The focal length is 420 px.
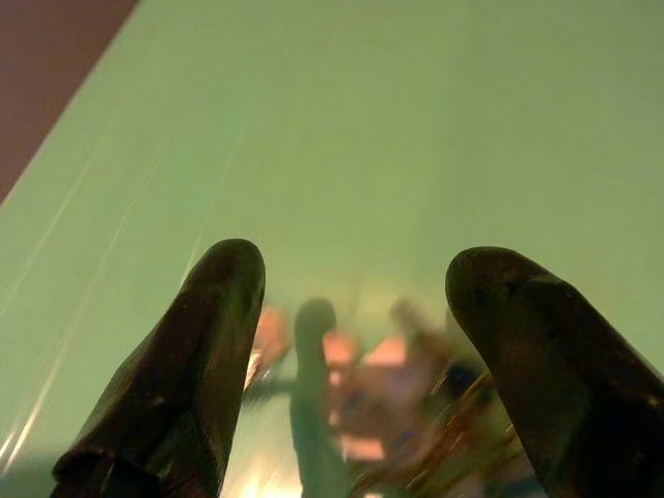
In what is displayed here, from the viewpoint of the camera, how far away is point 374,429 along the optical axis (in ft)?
0.41

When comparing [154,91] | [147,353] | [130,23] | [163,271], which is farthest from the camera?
[130,23]

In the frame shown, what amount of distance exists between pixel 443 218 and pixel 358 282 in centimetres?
4.2

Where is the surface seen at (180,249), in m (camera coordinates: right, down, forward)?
(-0.062, 0.001, 0.173)

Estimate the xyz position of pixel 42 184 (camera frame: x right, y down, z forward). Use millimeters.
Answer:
(-145, -32, 209)

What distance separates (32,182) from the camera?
0.693ft

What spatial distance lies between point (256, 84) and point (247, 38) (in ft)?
0.14

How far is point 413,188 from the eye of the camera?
0.17 m

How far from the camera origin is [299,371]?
137 mm

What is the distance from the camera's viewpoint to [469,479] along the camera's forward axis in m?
0.11

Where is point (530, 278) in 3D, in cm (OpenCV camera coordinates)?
(3.8, 0.6, 7.8)

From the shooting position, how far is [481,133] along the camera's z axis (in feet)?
0.58

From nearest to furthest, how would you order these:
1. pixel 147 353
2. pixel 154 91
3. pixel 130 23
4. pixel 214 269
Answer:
1. pixel 147 353
2. pixel 214 269
3. pixel 154 91
4. pixel 130 23

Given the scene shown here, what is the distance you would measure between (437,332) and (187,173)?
0.13 m

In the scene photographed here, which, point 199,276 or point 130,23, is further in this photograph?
point 130,23

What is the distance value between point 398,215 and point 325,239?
0.100 ft

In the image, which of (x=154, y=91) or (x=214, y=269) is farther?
(x=154, y=91)

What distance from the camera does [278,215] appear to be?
174mm

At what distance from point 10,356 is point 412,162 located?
0.18 m

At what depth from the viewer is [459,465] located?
0.373 feet

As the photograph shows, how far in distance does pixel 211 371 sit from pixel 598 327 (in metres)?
0.06

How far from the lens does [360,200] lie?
171 millimetres

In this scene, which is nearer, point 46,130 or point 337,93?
point 337,93
